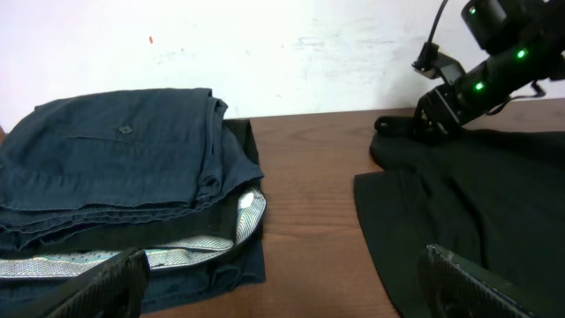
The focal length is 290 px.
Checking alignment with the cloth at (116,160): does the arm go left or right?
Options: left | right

left

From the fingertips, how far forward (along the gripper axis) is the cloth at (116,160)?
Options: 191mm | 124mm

191mm

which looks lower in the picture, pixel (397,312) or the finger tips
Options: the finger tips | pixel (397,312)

pixel (397,312)

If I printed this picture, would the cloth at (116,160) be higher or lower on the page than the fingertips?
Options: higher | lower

higher

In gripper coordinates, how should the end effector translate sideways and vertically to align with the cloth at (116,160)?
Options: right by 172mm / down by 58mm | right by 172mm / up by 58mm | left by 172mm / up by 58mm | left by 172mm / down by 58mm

left by 172mm / down by 58mm

